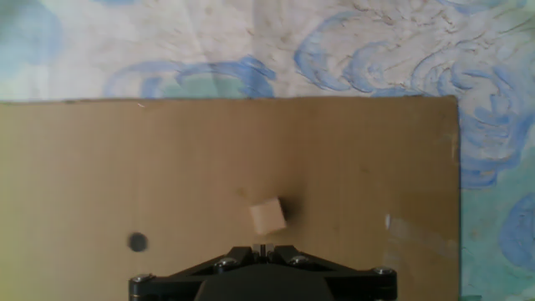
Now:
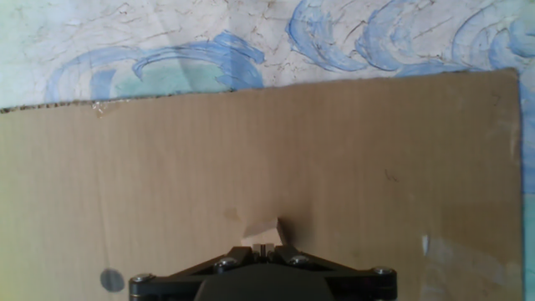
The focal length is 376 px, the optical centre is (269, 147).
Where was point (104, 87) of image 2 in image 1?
[151, 89]
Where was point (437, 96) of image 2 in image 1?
[400, 113]
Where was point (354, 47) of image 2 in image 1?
[341, 73]
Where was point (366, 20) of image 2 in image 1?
[351, 55]
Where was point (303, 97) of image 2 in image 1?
[303, 107]
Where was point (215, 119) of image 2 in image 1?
[236, 119]
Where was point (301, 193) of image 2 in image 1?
[298, 179]
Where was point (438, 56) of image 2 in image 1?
[401, 84]
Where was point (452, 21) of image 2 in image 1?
[411, 60]
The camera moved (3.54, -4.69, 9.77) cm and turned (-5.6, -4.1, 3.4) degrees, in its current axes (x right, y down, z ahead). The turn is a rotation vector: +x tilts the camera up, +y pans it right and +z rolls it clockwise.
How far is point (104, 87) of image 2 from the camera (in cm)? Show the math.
Match in image 1: (151, 89)
Lens distortion: small
Corrected for the turn = (151, 89) rotated by (5.6, 4.1, -3.4) degrees = (174, 59)
Shift in x = 174 - 104 = 70 px
Pixels from centre = 174 - 269 = -95 px
Depth = (focal length × move right - pixels from centre × move ahead) / shift = (376 × 3.54 - (-95) × 9.77) / 70 = (1331.04 - (-928.15)) / 70 = 2259.19 / 70 = 32.3 cm
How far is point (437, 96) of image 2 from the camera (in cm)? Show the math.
Match in image 1: (400, 113)
Lens distortion: small
Corrected for the turn = (400, 113) rotated by (5.6, 4.1, -3.4) degrees = (430, 65)
Shift in y = 65 - 96 = -31 px
Pixels from centre = 65 - 147 = -82 px
Depth = (focal length × move down - pixels from centre × move ahead) / shift = (376 × (-4.69) - (-82) × 9.77) / (-31) = (-1763.44 - (-801.14)) / (-31) = -962.3 / (-31) = 31.0 cm
